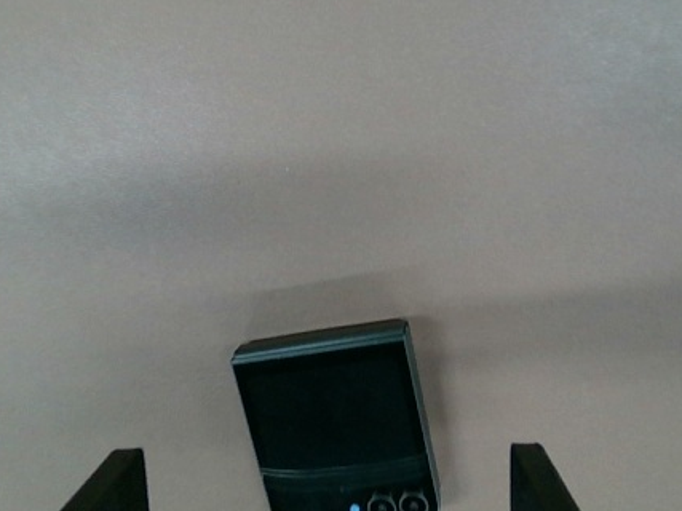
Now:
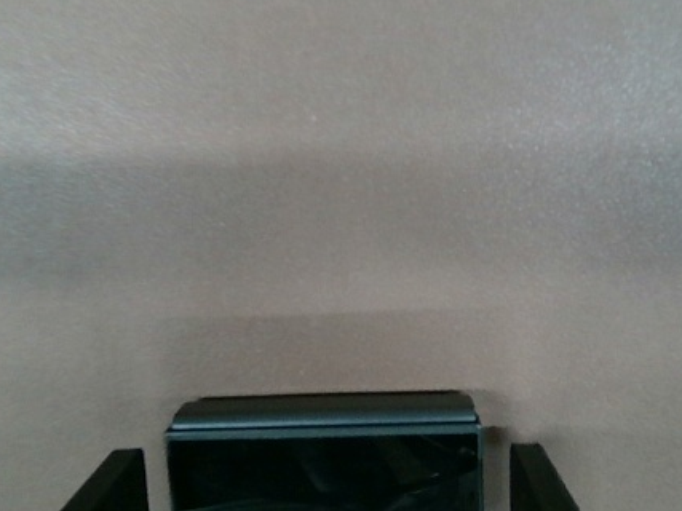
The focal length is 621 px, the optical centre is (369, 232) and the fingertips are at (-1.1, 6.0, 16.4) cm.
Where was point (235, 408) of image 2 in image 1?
[269, 343]
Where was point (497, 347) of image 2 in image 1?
[423, 290]
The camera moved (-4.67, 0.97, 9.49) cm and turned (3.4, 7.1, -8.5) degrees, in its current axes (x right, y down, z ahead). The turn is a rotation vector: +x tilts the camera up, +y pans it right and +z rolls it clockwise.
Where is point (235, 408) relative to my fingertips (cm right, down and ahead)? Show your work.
Same point in image 1: (269, 343)
Lens distortion: small
Without the rotation = (269, 343) rotated by (-3.4, -7.1, 8.5) degrees = (168, 363)
Disparity in x = 168 − 235 = -67 px
Pixels from centre = 168 − 369 = -201 px
Depth = (focal length × move right − pixels from centre × move ahead) / disparity = (621 × (-4.67) − (-201) × 9.49) / (-67) = (-2900.07 − (-1907.49)) / (-67) = -992.58 / (-67) = 14.8 cm
Right of the camera = (x − centre x) × depth / focal length = (235 − 369) × 14.8 / 621 = -3.2 cm
Down from the camera = (y − centre y) × depth / focal length = (408 − 232) × 14.8 / 621 = 4.2 cm
From the fingertips = (right, down, depth) − fingertips = (-3.2, 4.2, 14.8) − (-1.1, 6.0, 16.4) = (-2.1, -1.8, -1.6) cm
Between the fingers? no
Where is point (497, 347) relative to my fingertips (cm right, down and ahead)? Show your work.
Same point in image 1: (423, 290)
Lens distortion: small
Without the rotation = (423, 290) rotated by (-3.4, -7.1, 8.5) degrees = (334, 329)
Disparity in x = 334 − 497 = -163 px
Pixels from centre = 334 − 369 = -35 px
Depth = (focal length × move right − pixels from centre × move ahead) / disparity = (621 × (-4.67) − (-35) × 9.49) / (-163) = (-2900.07 − (-332.15)) / (-163) = -2567.92 / (-163) = 15.8 cm
Right of the camera = (x − centre x) × depth / focal length = (497 − 369) × 15.8 / 621 = 3.3 cm
Down from the camera = (y − centre y) × depth / focal length = (347 − 232) × 15.8 / 621 = 2.9 cm
From the fingertips = (right, down, depth) − fingertips = (3.3, 2.9, 15.8) − (-1.1, 6.0, 16.4) = (4.4, -3.1, -0.6) cm
Between the fingers? no
